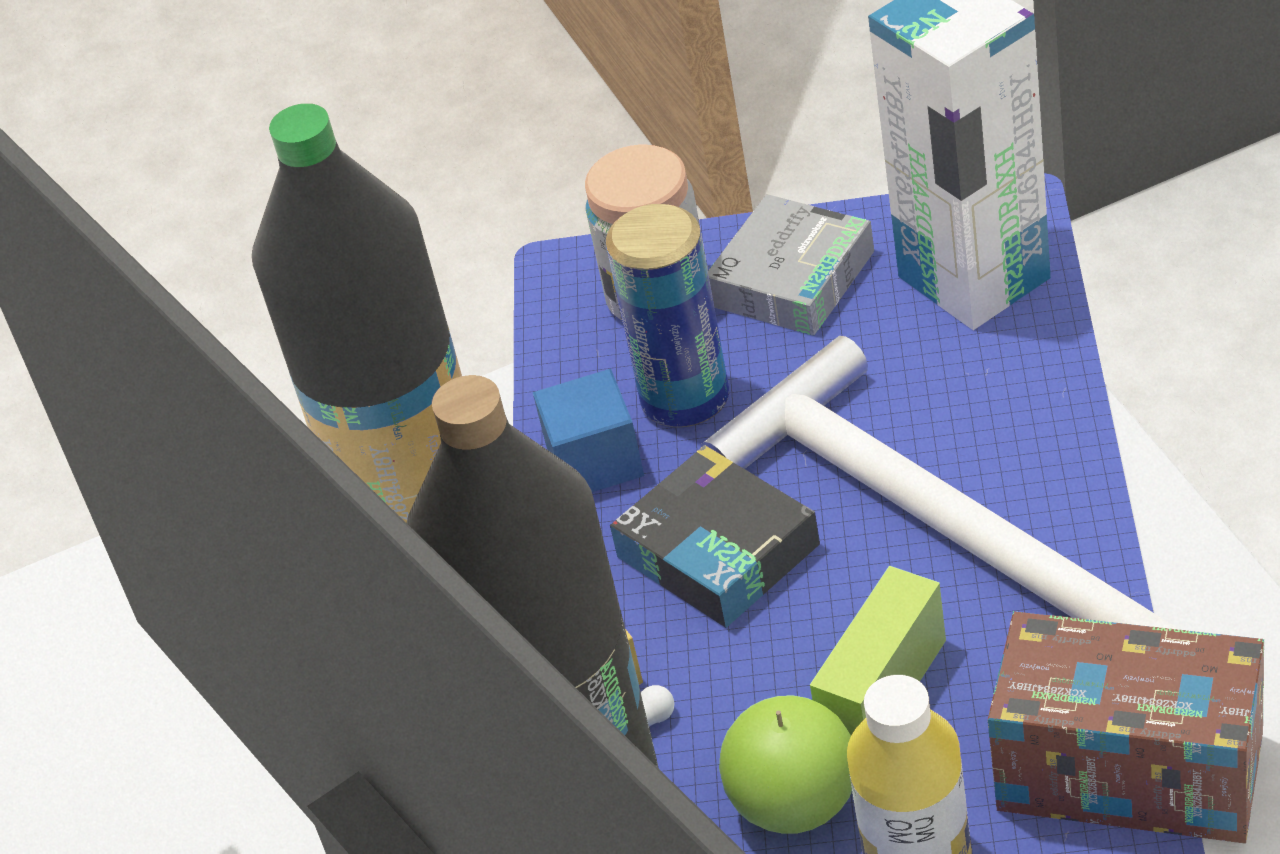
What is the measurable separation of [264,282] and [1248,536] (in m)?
1.53

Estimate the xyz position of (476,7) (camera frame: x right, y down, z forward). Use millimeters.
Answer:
(-209, -535, 3502)

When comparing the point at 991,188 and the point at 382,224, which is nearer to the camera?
the point at 382,224

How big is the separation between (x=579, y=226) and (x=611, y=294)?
152.5 centimetres

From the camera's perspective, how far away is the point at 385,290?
138.6cm

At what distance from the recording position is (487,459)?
1200 mm

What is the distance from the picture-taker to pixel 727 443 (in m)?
1.55

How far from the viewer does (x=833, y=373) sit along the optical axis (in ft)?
5.19

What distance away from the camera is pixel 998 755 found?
134.4 centimetres

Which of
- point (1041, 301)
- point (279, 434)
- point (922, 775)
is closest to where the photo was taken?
point (279, 434)

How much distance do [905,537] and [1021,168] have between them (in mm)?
227

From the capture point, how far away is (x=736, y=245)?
1.67 meters

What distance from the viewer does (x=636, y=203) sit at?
1.60 m

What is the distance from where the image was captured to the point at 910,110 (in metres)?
1.54

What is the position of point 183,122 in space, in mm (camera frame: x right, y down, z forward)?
(-570, -380, 3427)

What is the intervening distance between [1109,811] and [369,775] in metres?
0.43

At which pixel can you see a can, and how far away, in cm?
(668, 314), 153.3 cm

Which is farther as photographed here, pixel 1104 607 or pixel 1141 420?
pixel 1141 420
